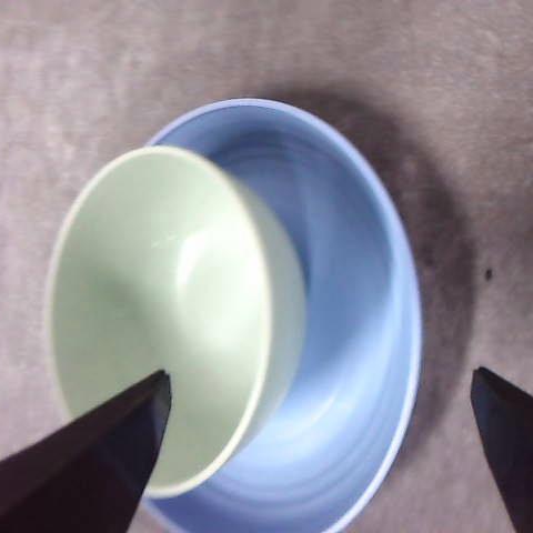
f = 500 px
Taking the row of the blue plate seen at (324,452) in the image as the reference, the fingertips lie above it.
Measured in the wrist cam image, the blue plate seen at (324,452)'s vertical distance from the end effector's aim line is 81 mm down.
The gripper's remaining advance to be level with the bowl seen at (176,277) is 141 mm.
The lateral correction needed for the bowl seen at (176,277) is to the left.
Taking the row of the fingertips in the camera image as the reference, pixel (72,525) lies below it.
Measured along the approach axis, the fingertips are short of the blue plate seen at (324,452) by 68 mm.
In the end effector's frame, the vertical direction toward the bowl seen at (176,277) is down.
